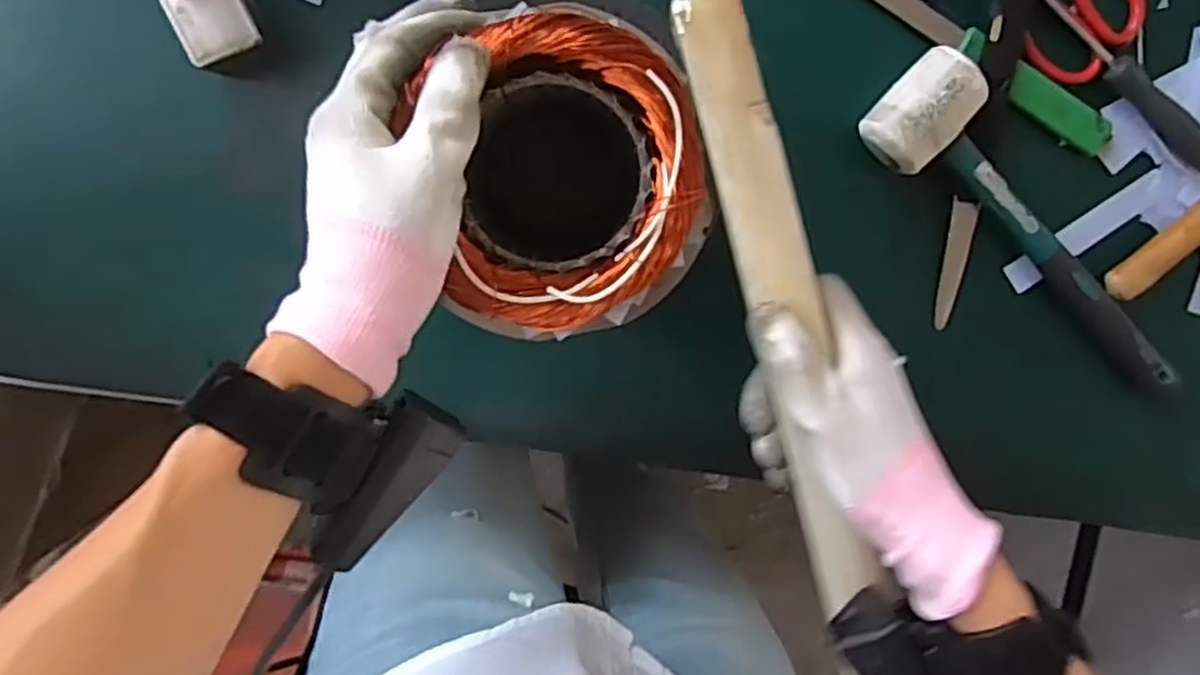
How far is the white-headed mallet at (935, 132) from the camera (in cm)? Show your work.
Endpoints: (871, 107), (1178, 382)
Real span: about 26.3 cm
Span in the image = sqrt((1178 - 871)^2 + (382 - 107)^2) = 412 px
Focal length: about 770 px
Depth = focal length * real span / span in the image = 770 * 26.3 / 412 = 49.2 cm
